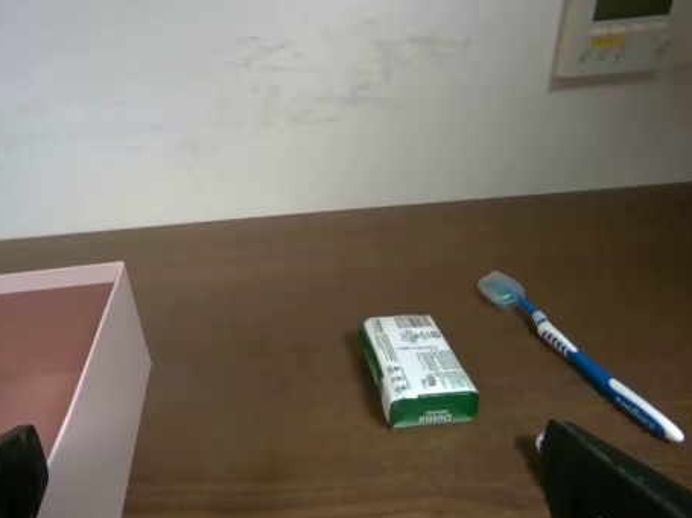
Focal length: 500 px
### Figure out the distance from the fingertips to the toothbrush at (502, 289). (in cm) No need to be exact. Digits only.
38

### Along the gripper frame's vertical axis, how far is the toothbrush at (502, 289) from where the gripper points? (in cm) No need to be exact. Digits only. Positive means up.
-12

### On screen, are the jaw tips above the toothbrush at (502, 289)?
no

